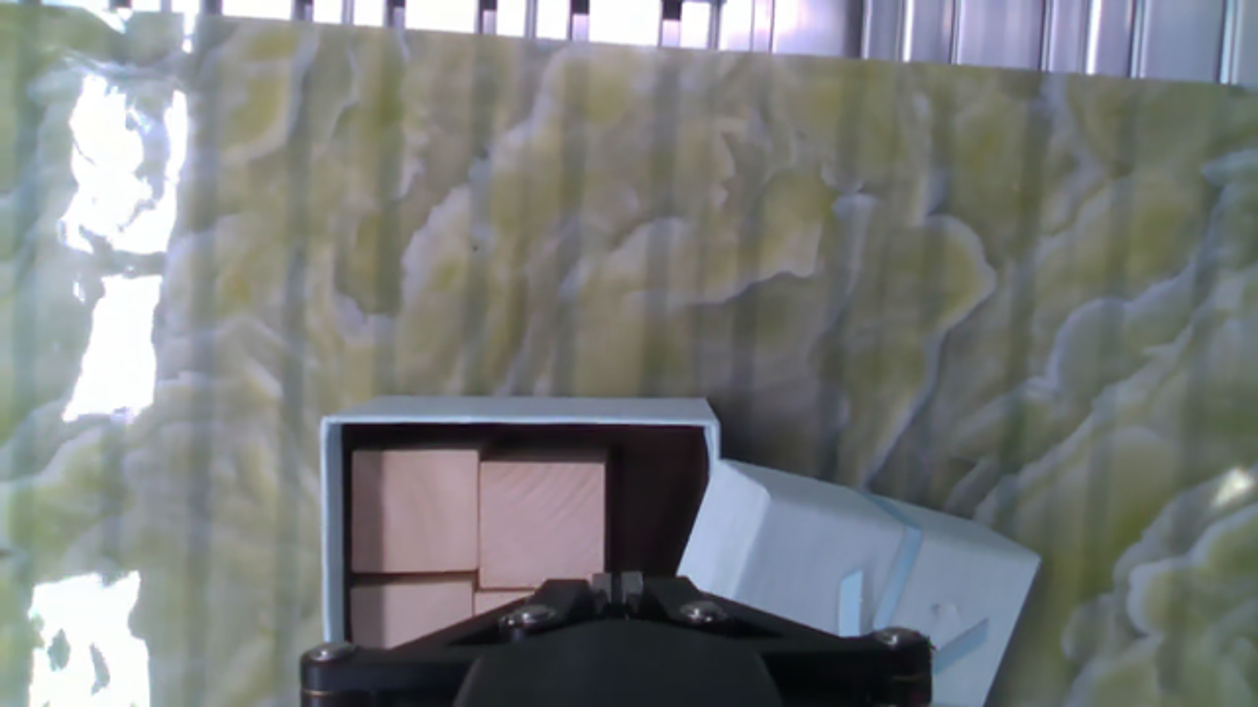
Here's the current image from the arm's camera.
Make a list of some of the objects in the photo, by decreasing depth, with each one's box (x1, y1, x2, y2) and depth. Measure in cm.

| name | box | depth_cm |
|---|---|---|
| wooden block | [350, 577, 474, 648] | 32.4 |
| wooden block | [350, 448, 480, 573] | 32.2 |
| wooden block | [480, 452, 605, 589] | 32.1 |
| light blue open box | [322, 397, 1040, 705] | 30.8 |

